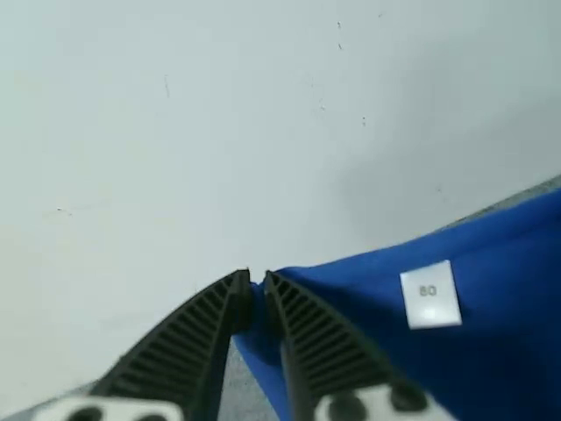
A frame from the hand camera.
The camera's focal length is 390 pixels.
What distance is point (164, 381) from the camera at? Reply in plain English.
From where the picture was taken, point (164, 381) is about 8.3cm away.
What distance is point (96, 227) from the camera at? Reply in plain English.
From where the picture was taken, point (96, 227) is about 29.5cm away.
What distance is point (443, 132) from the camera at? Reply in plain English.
From where the picture was taken, point (443, 132) is about 27.8cm away.
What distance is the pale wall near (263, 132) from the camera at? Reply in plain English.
From where the picture was taken, the pale wall near (263, 132) is about 26.1cm away.
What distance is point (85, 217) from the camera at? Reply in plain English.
From where the picture was taken, point (85, 217) is about 28.8cm away.
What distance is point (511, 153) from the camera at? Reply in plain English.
From where the picture was taken, point (511, 153) is about 29.9cm away.
